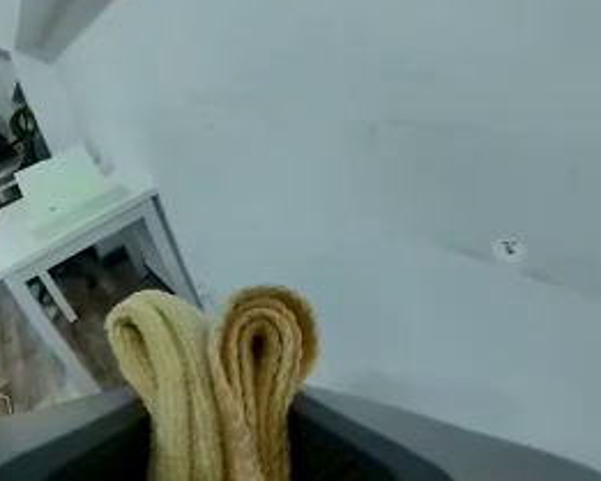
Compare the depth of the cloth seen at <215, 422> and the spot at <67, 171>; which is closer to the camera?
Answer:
the cloth seen at <215, 422>
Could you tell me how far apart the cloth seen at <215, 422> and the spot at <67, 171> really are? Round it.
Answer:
around 150 centimetres
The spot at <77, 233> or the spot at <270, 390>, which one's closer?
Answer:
the spot at <270, 390>
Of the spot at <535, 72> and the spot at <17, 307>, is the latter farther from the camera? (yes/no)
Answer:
yes
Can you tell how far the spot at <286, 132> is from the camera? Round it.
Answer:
around 51 centimetres
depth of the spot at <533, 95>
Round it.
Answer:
around 26 centimetres
